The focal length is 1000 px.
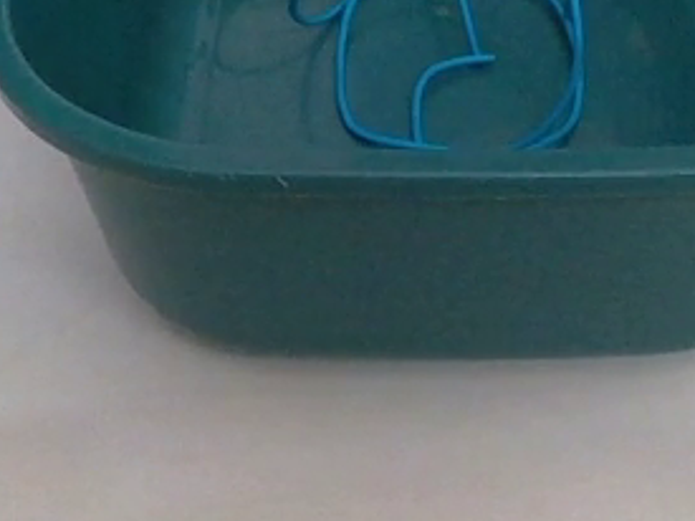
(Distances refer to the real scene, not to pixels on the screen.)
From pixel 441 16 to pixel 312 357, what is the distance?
111 mm

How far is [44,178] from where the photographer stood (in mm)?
225

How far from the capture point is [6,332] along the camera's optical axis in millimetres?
197

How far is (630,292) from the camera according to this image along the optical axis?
16.0 cm

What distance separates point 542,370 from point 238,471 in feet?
0.193

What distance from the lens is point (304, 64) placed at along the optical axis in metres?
0.243

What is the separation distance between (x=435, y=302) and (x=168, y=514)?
5.9 centimetres

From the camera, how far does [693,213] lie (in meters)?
0.140

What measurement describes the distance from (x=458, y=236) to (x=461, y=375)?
4.8 centimetres

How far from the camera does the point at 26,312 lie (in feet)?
0.657

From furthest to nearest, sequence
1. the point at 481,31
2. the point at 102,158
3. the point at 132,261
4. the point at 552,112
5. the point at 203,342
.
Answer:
the point at 481,31 → the point at 552,112 → the point at 203,342 → the point at 132,261 → the point at 102,158

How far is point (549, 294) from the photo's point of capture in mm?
161

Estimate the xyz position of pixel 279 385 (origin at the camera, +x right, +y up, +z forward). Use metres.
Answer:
(-0.013, -0.023, 0.187)

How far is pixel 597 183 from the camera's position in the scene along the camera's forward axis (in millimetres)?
133

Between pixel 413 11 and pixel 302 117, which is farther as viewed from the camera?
pixel 413 11

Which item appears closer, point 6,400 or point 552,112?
point 6,400

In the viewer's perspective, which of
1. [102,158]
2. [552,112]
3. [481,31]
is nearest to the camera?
[102,158]

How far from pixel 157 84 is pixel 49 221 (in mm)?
40

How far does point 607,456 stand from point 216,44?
0.139 meters

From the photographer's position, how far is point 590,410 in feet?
0.595

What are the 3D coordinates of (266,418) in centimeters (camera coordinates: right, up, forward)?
(-1.5, -2.9, 18.3)

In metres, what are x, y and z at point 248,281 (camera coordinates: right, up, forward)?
(-0.016, -0.003, 0.161)

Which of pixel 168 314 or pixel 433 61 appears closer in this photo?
pixel 168 314
